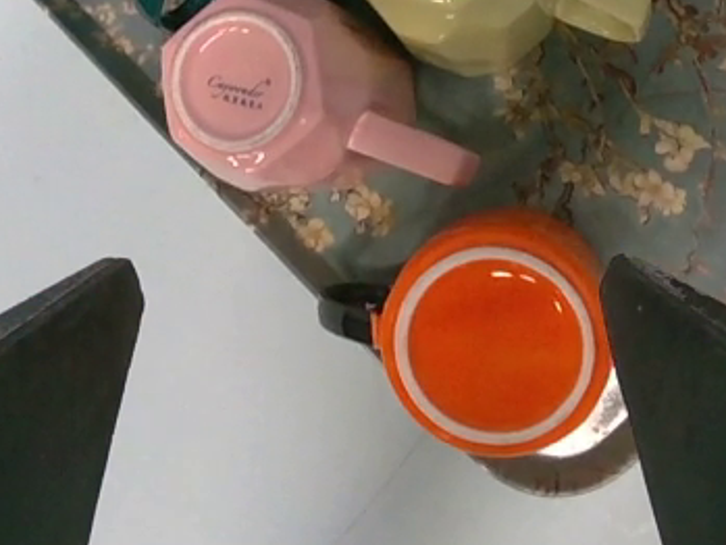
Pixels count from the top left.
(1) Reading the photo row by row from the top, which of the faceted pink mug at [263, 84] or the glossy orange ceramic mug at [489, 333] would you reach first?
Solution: The faceted pink mug.
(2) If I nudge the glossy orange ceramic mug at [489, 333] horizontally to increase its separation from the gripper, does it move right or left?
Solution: Right.
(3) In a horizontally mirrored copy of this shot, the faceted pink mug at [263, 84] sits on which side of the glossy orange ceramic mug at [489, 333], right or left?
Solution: Right.
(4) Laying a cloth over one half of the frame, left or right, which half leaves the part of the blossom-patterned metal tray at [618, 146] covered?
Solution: Right.
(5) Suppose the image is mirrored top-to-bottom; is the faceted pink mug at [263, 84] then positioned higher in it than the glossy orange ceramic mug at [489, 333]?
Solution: No.
